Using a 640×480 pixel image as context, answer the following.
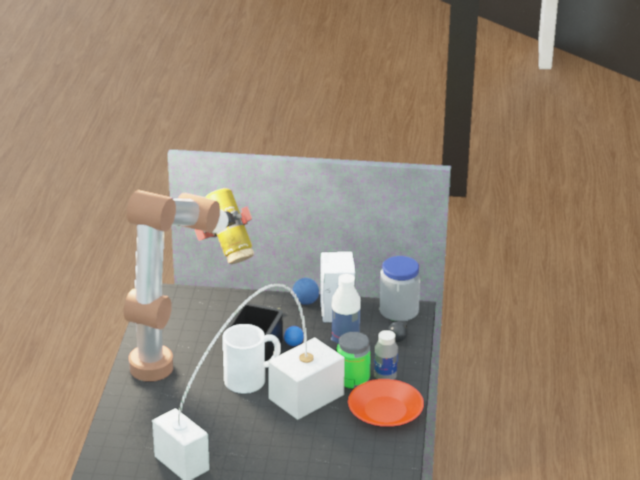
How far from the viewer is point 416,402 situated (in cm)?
299.4

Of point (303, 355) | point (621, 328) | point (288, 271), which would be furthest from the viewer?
point (621, 328)

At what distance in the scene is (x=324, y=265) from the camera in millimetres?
3202

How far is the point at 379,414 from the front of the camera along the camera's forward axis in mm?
2981

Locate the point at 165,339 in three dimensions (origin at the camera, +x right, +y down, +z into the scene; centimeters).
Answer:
(-31.5, 20.3, 319.0)

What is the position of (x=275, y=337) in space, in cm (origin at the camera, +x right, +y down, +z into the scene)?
(-8.7, 19.0, 305.2)

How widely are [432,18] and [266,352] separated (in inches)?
147.40

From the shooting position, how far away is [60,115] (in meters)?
5.844

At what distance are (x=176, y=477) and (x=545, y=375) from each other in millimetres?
1902

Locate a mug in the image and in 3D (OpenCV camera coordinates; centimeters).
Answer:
[246,357], at (-14.1, 22.5, 299.7)

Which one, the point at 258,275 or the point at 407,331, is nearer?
the point at 407,331

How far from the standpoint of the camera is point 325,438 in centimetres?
292.5

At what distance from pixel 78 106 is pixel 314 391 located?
10.410 ft

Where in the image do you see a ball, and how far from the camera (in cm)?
[398, 331], 316.2 cm

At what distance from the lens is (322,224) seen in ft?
12.017

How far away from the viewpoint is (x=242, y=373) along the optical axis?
3.017m

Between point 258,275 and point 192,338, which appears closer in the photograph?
point 192,338

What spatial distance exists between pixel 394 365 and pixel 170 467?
0.500 metres

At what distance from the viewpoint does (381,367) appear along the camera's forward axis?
305.9 centimetres
